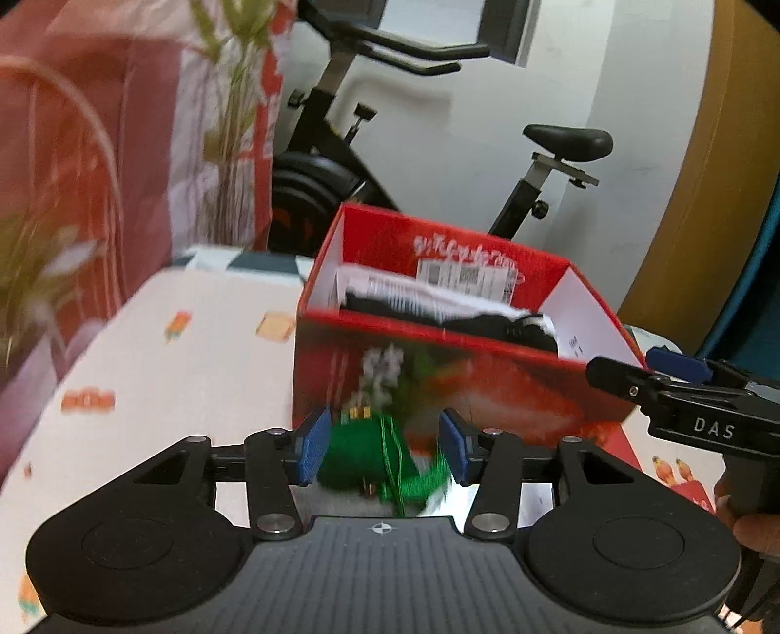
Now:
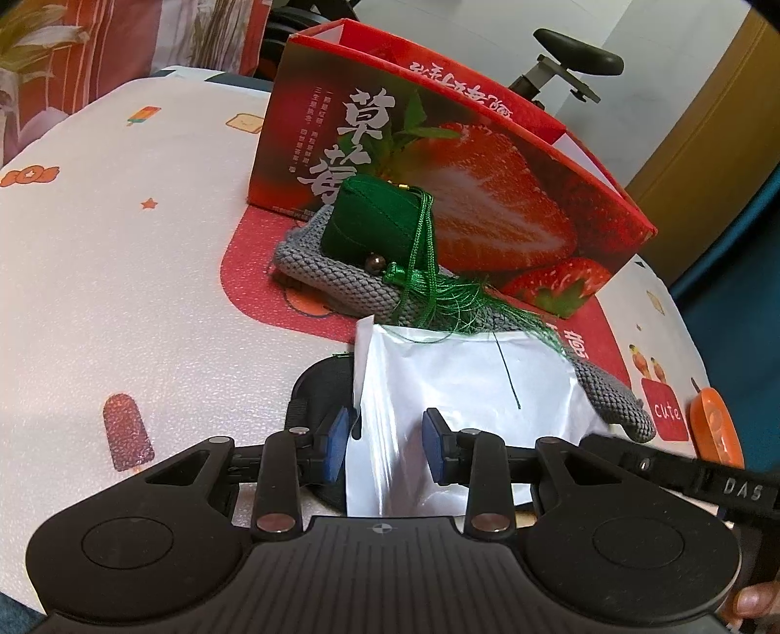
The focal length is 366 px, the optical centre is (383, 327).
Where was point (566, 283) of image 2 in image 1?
hidden
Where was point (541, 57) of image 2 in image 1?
[535, 155]
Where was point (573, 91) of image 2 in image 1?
[572, 181]
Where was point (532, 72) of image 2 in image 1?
[529, 174]
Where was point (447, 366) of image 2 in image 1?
hidden
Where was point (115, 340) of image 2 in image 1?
hidden
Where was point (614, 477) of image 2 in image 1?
on the gripper
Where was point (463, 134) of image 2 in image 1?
[468, 368]
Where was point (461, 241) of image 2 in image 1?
hidden
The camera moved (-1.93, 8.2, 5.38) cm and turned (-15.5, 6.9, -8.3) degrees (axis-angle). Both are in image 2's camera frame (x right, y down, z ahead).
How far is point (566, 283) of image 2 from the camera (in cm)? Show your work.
Same point in image 1: hidden, so can't triangulate
Depth ≈ 28.1 cm
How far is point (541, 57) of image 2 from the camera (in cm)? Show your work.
Same point in image 1: (535, 155)
Lens distortion: too large to triangulate
Depth ≈ 65.5 cm
